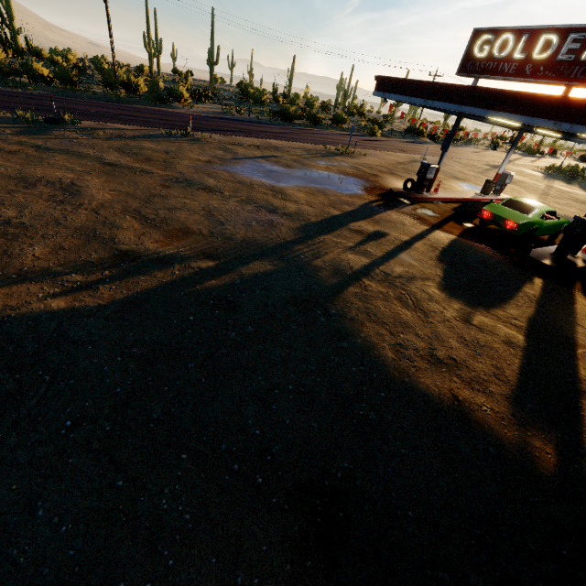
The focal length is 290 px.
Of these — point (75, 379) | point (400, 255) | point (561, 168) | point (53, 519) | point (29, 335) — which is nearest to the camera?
point (53, 519)

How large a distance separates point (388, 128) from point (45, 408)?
59.0 metres

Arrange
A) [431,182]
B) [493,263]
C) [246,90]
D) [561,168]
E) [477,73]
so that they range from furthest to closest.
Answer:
[246,90]
[561,168]
[431,182]
[477,73]
[493,263]

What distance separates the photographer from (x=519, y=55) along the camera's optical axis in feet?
35.2

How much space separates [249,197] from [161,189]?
3.10 m

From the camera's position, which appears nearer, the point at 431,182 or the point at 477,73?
the point at 477,73

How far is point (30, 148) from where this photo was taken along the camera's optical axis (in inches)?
447

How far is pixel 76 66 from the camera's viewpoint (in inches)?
1348

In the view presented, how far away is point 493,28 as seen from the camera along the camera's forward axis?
37.1 ft

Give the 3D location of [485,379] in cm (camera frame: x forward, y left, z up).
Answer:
(532, -350, -157)

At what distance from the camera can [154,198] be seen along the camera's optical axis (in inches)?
380

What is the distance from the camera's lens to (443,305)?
7250 millimetres

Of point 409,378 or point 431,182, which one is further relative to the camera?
point 431,182

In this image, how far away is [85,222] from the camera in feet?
24.8

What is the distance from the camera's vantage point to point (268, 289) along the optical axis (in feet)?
21.5

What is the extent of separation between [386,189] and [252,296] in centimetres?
1296

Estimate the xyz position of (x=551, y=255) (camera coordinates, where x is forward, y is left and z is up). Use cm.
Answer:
(1127, -995, 146)

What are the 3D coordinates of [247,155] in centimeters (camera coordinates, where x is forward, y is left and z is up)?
(1658, 256, 780)

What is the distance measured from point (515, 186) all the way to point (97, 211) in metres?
30.9

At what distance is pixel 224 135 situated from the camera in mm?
19578

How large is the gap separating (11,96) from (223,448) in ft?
85.1

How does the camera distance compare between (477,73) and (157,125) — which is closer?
(477,73)

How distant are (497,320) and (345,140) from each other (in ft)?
84.9
